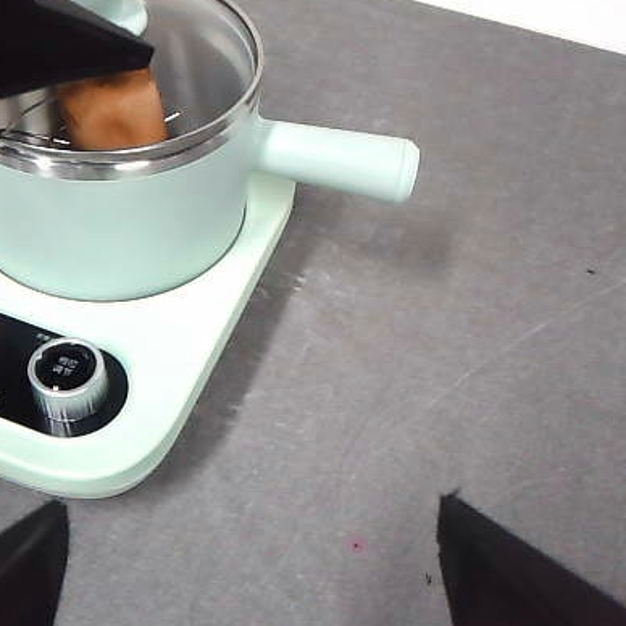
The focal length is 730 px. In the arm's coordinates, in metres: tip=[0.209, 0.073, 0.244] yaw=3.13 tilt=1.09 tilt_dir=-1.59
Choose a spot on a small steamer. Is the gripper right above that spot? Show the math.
Small steamer: pixel (102, 207)
Where the gripper would land: below the image
Error right in the image ≈ -0.063 m
Error up in the image ≈ 0.192 m
Image right, in the arm's axes = (cos(yaw), sin(yaw)) = (cos(3.13), sin(3.13)) = (-1.000, 0.012)
Image up, in the arm's axes = (-sin(yaw), cos(yaw)) = (-0.012, -1.000)
Move = error right · image right + error up · image up = -0.063 · (-1.000, 0.012) + 0.192 · (-0.012, -1.000) = (0.061, -0.193) m
New position = tip + move = (0.209, 0.073) + (0.061, -0.193) = (0.270, -0.120) m
Distance to move = √(0.061² + (-0.193)²) = 0.202 m
Lined up (within 0.02 m)? 0.202 ≥ 0.02, so no
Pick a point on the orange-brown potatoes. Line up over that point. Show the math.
Orange-brown potatoes: pixel (115, 107)
Where the gripper would land: below the image
Error right in the image ≈ -0.063 m
Error up in the image ≈ 0.248 m
Image right, in the arm's axes = (cos(yaw), sin(yaw)) = (cos(3.13), sin(3.13)) = (-1.000, 0.012)
Image up, in the arm's axes = (-sin(yaw), cos(yaw)) = (-0.012, -1.000)
Move = error right · image right + error up · image up = -0.063 · (-1.000, 0.012) + 0.248 · (-0.012, -1.000) = (0.060, -0.249) m
New position = tip + move = (0.209, 0.073) + (0.060, -0.249) = (0.269, -0.176) m
Distance to move = √(0.060² + (-0.249)²) = 0.256 m
Lined up already (within 0.02 m)? 0.256 ≥ 0.02, so no
